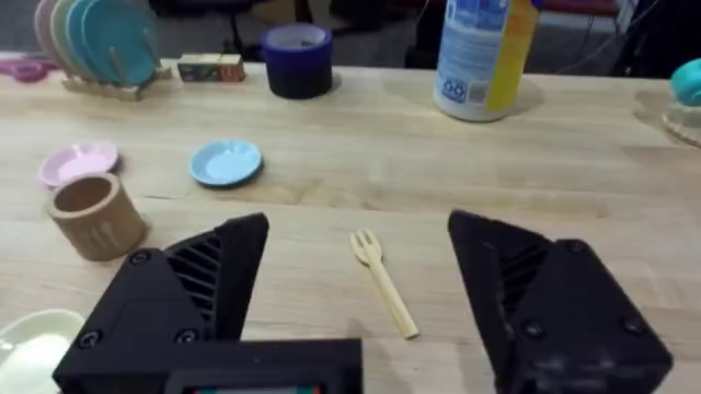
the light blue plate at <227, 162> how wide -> 8.0 cm
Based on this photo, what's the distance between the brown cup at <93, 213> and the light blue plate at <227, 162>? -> 15.5 cm
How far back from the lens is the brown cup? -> 32.8 cm
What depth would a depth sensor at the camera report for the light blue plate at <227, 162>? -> 45.7 cm
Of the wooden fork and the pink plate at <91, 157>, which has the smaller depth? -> The wooden fork
